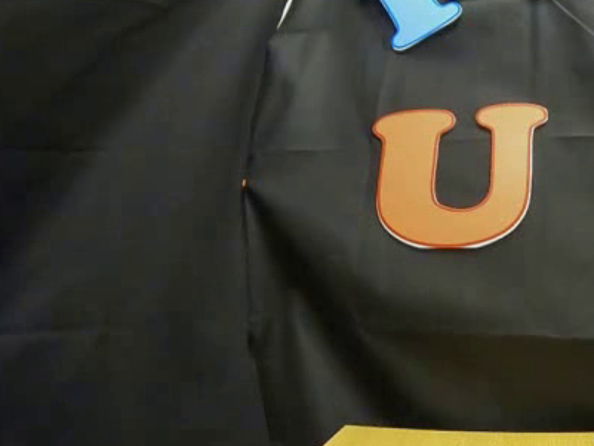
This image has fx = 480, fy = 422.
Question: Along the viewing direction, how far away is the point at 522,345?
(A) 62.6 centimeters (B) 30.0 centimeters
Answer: (A) 62.6 centimeters

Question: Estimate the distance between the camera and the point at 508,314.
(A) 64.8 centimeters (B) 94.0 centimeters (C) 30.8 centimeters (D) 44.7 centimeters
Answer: (A) 64.8 centimeters

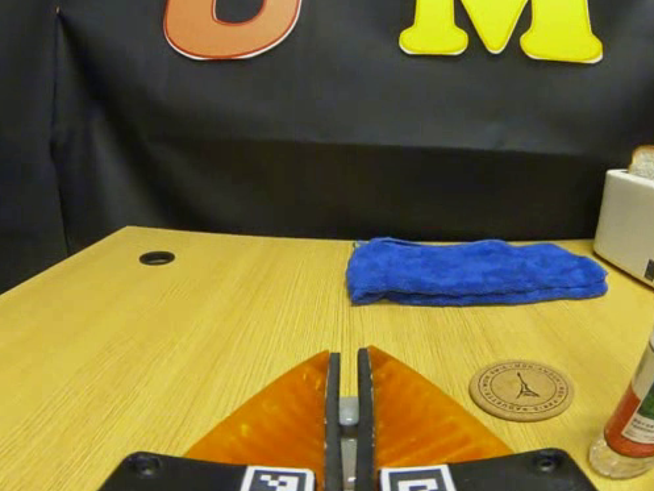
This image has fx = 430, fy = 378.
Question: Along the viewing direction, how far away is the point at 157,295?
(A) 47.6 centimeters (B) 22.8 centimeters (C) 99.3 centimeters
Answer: (A) 47.6 centimeters

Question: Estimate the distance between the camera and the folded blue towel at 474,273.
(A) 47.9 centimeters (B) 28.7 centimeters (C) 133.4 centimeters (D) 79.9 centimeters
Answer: (A) 47.9 centimeters

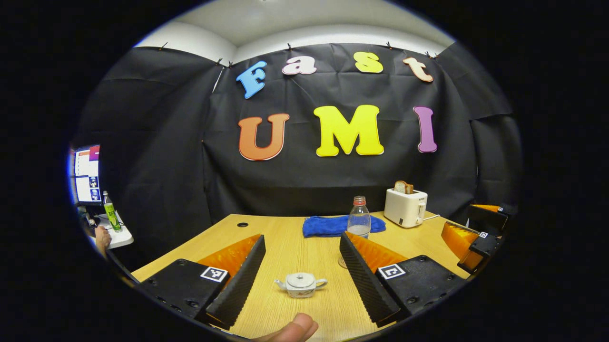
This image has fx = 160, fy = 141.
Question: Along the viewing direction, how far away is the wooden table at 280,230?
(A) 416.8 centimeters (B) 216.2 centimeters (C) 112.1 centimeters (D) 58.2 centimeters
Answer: (D) 58.2 centimeters

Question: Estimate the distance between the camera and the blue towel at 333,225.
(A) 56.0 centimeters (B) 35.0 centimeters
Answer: (A) 56.0 centimeters

